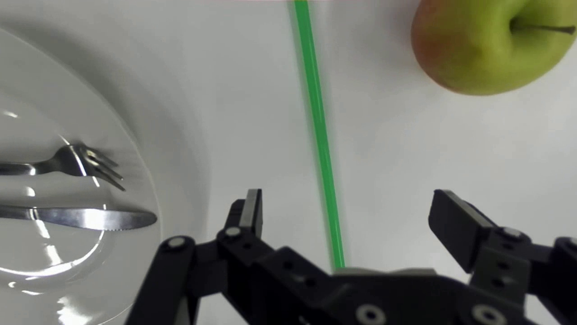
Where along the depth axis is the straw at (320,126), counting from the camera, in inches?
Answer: 8 inches
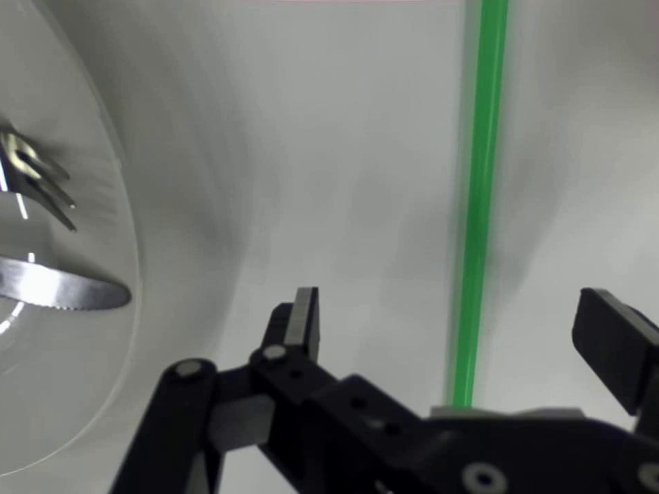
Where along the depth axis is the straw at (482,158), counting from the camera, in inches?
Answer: 6 inches
